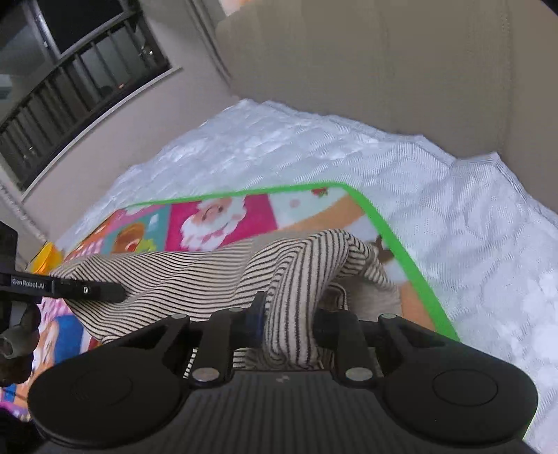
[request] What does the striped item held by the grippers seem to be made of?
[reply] It seems to be made of soft fabric.
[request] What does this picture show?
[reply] Black robot grippers hold a black-and-white striped cloth over a colourful green-edged mat on a white quilted bed.
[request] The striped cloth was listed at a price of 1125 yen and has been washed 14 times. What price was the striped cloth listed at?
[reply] The striped cloth was listed at 1125 yen.
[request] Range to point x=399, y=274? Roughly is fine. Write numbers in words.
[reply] Twenty-two centimetres.
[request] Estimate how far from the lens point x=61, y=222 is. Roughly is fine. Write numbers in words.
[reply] One hundred forty-one centimetres.
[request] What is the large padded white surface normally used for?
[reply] Sleeping or lying on
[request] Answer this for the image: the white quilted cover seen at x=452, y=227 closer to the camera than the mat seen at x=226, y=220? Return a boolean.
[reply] True
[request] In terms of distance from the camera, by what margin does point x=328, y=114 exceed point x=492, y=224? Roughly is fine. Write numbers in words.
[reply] Thirty-one centimetres.
